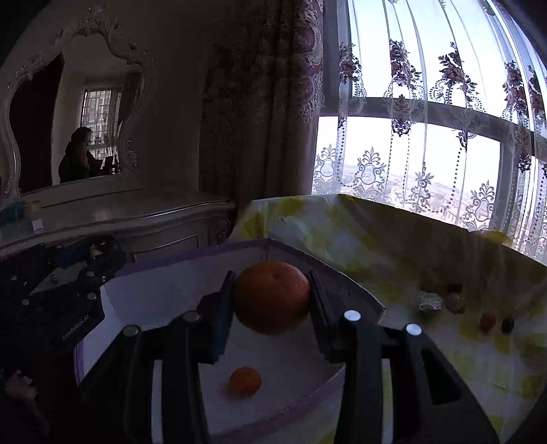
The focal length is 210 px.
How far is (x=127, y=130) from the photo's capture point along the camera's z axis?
664mm

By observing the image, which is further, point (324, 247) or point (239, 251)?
point (324, 247)

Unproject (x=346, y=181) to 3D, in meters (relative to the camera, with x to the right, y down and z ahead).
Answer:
(0.238, -0.142, 0.641)

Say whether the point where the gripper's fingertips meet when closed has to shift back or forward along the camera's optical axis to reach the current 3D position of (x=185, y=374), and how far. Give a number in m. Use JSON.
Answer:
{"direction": "back", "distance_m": 0.081}

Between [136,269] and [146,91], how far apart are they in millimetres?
828

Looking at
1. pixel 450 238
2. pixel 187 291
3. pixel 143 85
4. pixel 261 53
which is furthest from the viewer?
pixel 143 85

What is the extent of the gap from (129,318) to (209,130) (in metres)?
0.82

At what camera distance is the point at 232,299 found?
101 millimetres

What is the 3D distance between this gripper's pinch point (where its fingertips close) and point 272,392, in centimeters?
19.1

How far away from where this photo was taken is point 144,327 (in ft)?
0.91

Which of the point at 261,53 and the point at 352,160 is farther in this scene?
the point at 352,160

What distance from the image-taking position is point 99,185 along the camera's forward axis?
2.130 feet

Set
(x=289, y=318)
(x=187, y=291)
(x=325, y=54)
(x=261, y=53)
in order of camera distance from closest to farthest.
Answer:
(x=289, y=318) < (x=187, y=291) < (x=261, y=53) < (x=325, y=54)

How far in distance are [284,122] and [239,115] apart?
0.751 feet

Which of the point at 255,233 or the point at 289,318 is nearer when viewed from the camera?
the point at 289,318

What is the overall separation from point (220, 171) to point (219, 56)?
57.1cm

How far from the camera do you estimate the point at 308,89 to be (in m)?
0.47

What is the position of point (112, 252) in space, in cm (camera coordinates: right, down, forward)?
(-14.0, 2.4, 14.5)

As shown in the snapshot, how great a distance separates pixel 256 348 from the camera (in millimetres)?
277

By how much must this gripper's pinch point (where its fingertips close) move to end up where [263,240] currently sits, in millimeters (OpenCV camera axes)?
(-18, -10, 243)

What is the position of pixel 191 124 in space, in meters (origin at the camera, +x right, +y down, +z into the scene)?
(-0.383, -0.473, 0.860)

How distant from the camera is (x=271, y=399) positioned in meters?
0.20

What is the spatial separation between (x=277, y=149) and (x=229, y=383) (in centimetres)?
54.3

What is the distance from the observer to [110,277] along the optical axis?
0.13 m

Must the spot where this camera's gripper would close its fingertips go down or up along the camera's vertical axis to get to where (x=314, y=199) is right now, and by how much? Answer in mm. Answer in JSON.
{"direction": "up", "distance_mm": 97}

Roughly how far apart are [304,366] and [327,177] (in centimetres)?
58.1

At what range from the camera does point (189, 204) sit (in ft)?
1.84
